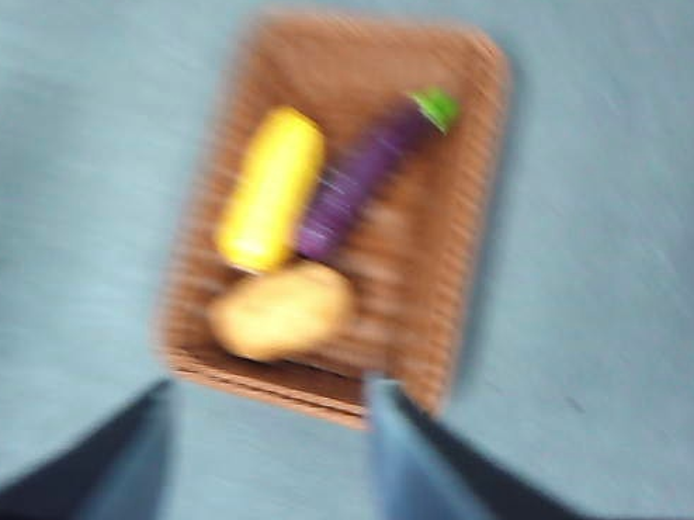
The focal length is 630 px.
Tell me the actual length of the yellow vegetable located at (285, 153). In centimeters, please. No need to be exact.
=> 13 cm
